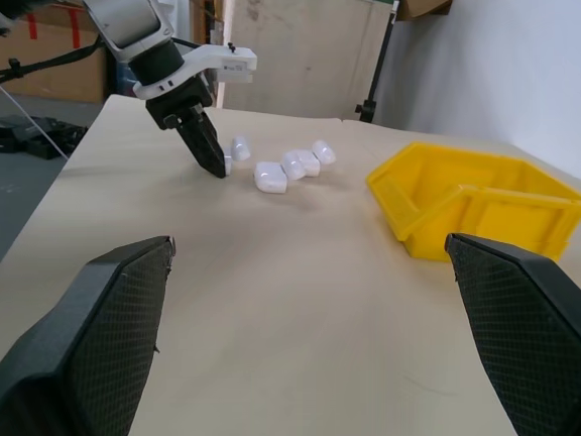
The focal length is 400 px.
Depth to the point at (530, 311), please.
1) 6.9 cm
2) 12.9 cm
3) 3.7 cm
1) 6.9 cm
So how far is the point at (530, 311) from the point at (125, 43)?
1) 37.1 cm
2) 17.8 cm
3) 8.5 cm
1) 37.1 cm
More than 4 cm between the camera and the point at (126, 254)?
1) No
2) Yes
2) Yes
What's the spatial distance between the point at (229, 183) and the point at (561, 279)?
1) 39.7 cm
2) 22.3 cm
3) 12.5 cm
1) 39.7 cm
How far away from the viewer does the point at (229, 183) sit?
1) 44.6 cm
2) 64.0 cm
1) 44.6 cm
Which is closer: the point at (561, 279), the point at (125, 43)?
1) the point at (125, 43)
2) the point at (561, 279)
2) the point at (561, 279)
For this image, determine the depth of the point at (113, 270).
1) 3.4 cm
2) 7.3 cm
2) 7.3 cm
